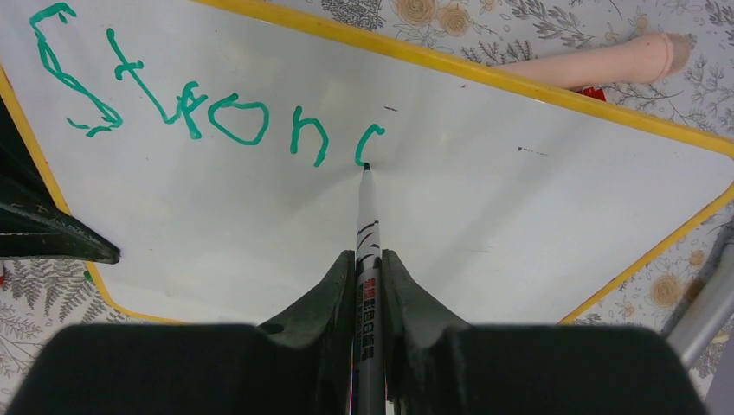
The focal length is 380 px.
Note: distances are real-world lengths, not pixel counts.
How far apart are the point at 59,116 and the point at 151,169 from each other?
0.147ft

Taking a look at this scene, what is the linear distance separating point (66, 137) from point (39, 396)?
20.7 centimetres

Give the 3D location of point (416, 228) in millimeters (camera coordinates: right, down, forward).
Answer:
(26, 10, 212)

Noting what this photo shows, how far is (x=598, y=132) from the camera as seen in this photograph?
0.161 meters

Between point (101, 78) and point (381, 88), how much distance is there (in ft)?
0.400

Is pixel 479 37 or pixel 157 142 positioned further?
pixel 479 37

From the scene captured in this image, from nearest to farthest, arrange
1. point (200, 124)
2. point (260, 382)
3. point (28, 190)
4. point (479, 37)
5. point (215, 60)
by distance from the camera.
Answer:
point (260, 382) → point (215, 60) → point (200, 124) → point (28, 190) → point (479, 37)

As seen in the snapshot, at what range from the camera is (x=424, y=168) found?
182 mm

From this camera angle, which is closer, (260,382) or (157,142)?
(260,382)

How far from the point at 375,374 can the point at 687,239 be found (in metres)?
0.503

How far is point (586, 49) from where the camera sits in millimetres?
392

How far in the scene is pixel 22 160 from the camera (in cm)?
20.9

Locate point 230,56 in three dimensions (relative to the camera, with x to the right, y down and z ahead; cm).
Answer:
(-5.6, -6.3, 15.0)

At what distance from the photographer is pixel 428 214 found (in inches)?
8.04

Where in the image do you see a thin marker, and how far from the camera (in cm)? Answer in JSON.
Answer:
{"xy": [367, 212], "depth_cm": 15.6}

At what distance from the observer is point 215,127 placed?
175mm

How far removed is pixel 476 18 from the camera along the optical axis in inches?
14.55

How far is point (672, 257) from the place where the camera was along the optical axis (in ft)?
1.420
